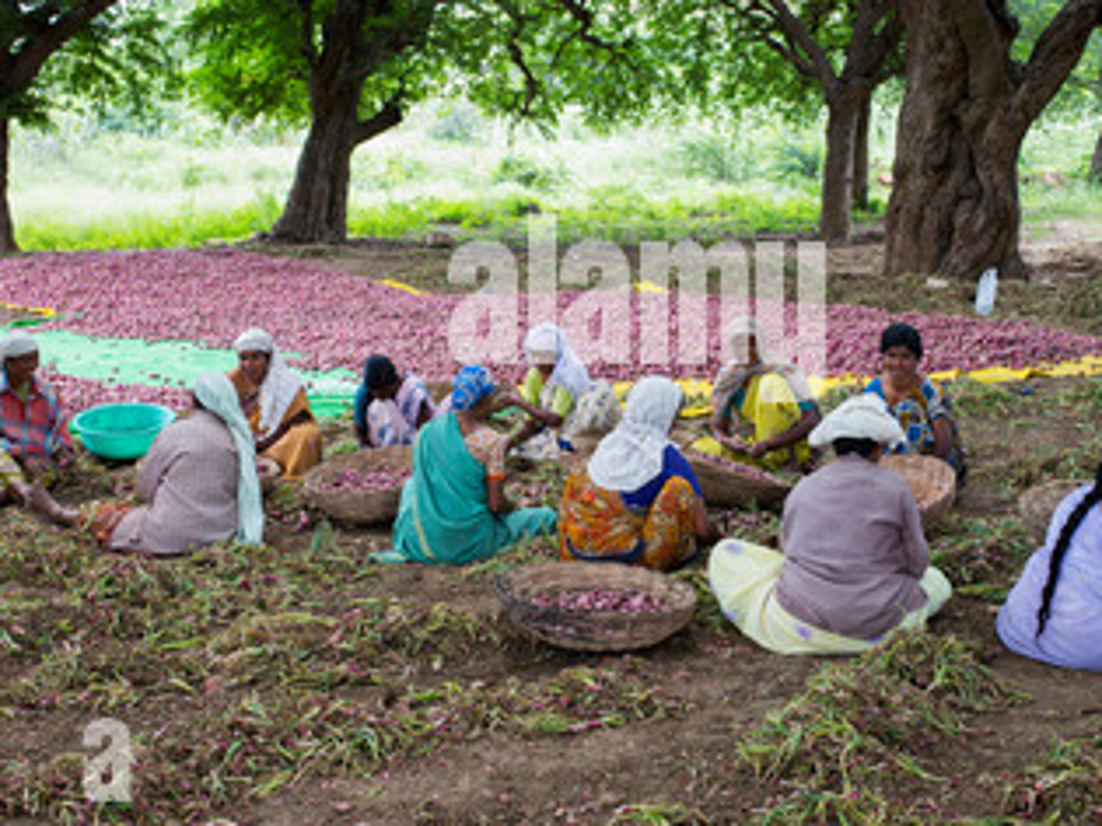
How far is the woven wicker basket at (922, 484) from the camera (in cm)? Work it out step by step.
Edge pixels: (890, 454), (939, 526)
Physical span ≈ 35.1 cm
Span in pixels = √((939 - 890)² + (526 - 454)²) = 87 px
Focal length ≈ 1300 px
Depth = focal length × physical span / span in pixels = 1300 × 35.1 / 87 = 524.5 cm
